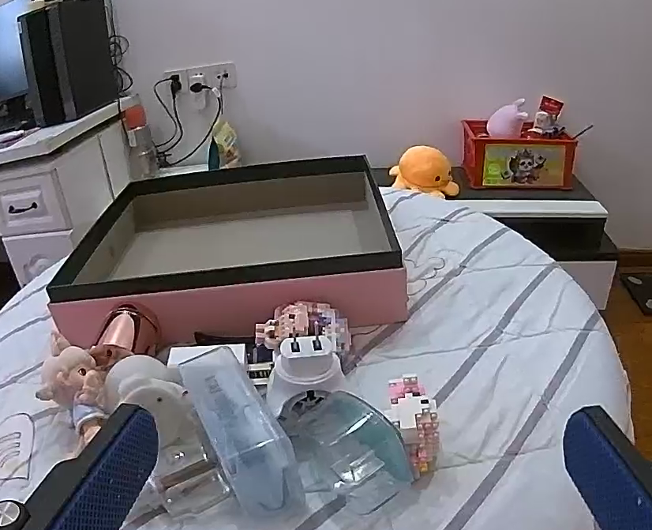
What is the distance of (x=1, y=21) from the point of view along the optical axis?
50.16 inches

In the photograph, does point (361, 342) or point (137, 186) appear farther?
point (137, 186)

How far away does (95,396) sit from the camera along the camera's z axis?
0.269m

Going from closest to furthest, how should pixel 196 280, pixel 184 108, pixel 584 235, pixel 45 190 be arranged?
pixel 196 280 → pixel 45 190 → pixel 584 235 → pixel 184 108

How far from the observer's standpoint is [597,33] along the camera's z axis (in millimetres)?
1289

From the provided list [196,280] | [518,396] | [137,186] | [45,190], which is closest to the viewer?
[518,396]

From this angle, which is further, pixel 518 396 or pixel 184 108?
pixel 184 108

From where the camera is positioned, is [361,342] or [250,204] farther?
[250,204]

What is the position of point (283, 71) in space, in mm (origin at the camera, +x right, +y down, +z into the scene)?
(-141, -620, 1478)

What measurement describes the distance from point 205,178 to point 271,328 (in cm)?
28.1

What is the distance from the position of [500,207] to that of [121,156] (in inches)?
46.37

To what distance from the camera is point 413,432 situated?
0.226 metres

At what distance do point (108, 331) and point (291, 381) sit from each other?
150 millimetres

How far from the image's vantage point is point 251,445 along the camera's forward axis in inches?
8.24

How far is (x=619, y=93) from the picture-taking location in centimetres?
137.3

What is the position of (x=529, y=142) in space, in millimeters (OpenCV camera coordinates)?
(583, -357, 1292)

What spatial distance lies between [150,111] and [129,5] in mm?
392

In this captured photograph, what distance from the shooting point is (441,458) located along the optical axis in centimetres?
24.8

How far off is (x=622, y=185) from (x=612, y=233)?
0.194 m

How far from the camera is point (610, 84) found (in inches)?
53.69

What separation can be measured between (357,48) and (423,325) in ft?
4.223

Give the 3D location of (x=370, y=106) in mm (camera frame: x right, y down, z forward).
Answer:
(139, -511, 1506)

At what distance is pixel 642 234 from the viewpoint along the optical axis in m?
1.599
